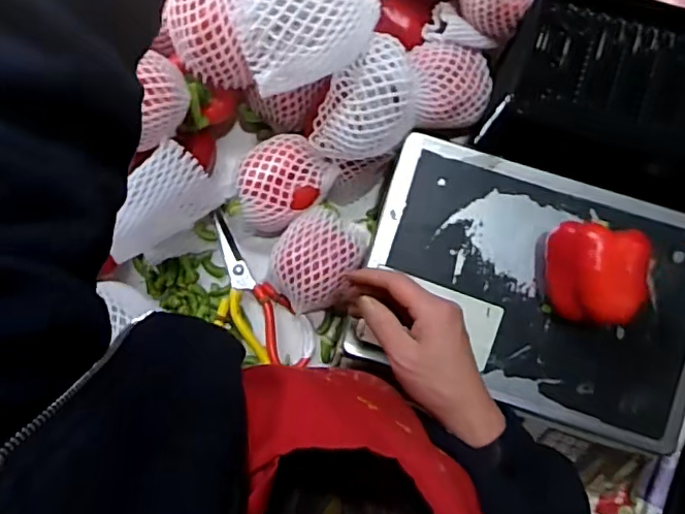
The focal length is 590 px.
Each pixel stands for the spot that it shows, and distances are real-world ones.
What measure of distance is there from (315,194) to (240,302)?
15.3 centimetres

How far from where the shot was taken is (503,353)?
57.9 cm

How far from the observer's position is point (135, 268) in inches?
26.22

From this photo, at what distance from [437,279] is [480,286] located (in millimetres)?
42

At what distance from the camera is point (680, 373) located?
1.895 feet

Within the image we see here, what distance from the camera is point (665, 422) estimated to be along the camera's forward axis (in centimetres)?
57.5

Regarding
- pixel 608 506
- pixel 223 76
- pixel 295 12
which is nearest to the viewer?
pixel 295 12

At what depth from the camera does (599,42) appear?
1.781ft

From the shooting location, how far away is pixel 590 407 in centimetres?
58.0

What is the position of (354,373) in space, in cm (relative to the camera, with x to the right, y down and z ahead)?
(1.0, 10.2, 52.3)

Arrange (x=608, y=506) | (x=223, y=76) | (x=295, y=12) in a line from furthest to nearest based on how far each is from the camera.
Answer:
(x=608, y=506)
(x=223, y=76)
(x=295, y=12)

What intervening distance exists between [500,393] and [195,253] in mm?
359

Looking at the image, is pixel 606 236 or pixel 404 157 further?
pixel 404 157

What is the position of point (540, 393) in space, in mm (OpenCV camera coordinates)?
(190, 132, 579)

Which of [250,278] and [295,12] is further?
[250,278]

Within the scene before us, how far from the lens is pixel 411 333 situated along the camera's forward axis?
1.494 ft

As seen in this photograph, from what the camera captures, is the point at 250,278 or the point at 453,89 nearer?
the point at 453,89

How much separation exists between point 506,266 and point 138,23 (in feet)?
1.384

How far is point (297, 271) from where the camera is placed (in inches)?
23.86

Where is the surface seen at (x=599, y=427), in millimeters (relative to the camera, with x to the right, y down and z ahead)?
(247, 164, 578)

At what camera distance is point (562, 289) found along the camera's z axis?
531mm

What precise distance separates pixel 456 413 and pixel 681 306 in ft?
0.940

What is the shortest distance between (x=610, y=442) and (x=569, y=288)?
6.84 inches
